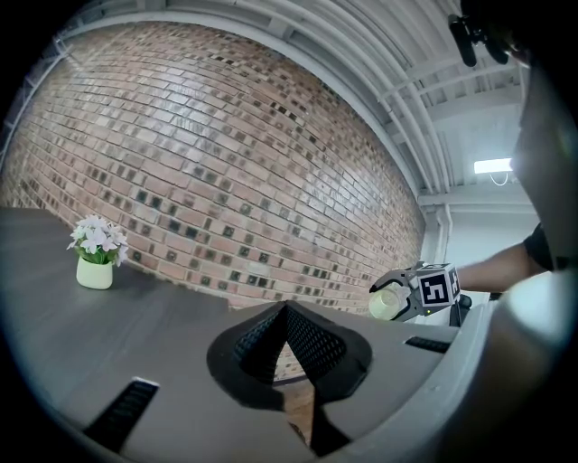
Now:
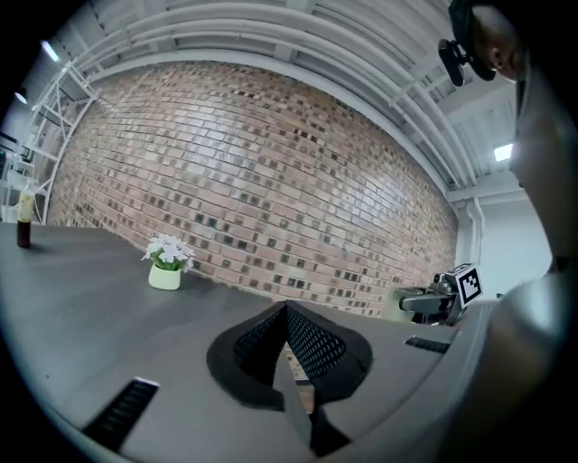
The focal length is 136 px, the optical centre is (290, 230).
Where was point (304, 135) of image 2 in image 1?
[282, 110]
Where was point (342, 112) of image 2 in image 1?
[328, 97]
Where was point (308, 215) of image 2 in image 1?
[276, 201]
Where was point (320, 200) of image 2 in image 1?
[291, 185]
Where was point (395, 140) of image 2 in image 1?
[377, 136]
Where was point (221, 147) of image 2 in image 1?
[181, 112]
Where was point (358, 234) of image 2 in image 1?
[330, 228]
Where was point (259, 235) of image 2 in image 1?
[213, 221]
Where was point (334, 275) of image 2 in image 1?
[302, 272]
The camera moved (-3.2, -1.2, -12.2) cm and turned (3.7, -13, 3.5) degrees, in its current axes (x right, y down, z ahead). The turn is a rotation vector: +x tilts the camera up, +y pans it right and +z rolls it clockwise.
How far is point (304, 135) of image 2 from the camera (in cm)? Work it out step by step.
Same point in image 1: (282, 110)
Lens distortion: too large to triangulate
Estimated depth ≈ 79.0 cm
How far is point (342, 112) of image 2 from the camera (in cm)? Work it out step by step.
Same point in image 1: (328, 97)
Lens distortion: too large to triangulate
Estimated depth ≈ 88.5 cm
